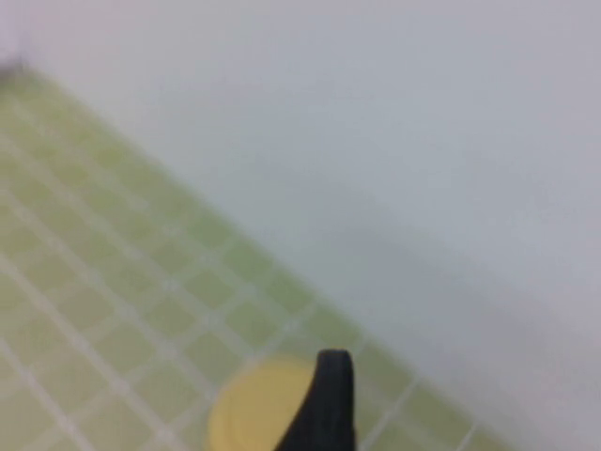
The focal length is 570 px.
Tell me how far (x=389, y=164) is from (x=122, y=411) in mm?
252

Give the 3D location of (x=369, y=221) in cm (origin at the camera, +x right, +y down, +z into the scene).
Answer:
(5.5, -0.8, 41.0)

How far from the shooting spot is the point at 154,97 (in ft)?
1.707

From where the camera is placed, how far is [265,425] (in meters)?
0.245

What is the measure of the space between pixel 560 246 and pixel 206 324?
27.7cm

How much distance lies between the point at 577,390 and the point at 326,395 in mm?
309

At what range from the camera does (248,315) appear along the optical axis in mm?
484

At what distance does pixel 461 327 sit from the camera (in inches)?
15.37

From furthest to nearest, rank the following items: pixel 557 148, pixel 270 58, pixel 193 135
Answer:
pixel 193 135, pixel 270 58, pixel 557 148

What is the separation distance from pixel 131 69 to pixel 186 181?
11.3 centimetres

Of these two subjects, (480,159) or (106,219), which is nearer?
(480,159)

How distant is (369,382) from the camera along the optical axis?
17.73 inches

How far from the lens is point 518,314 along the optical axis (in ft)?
1.157

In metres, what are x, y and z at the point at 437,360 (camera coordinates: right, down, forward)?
(0.106, 0.094, 0.420)

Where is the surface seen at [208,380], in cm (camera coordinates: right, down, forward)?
(-6.5, 11.2, 43.2)

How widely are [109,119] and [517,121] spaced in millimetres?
433

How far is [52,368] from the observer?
0.420 meters

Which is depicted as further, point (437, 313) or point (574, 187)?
point (437, 313)

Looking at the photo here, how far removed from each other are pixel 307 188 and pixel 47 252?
246 millimetres

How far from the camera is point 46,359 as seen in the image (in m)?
0.425

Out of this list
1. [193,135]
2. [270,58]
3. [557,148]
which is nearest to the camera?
[557,148]

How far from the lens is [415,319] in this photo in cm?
42.1

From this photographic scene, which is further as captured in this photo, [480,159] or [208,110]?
[208,110]
